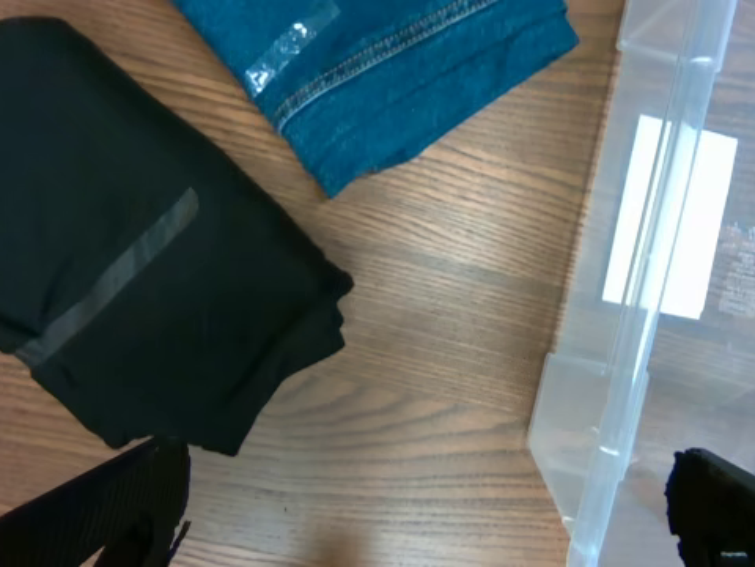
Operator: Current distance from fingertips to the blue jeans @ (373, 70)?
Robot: 9.3 inches
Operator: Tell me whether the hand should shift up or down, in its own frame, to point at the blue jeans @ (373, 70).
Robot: up
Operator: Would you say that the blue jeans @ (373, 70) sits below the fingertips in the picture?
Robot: no
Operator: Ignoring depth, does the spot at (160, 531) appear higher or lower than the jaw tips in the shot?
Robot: lower
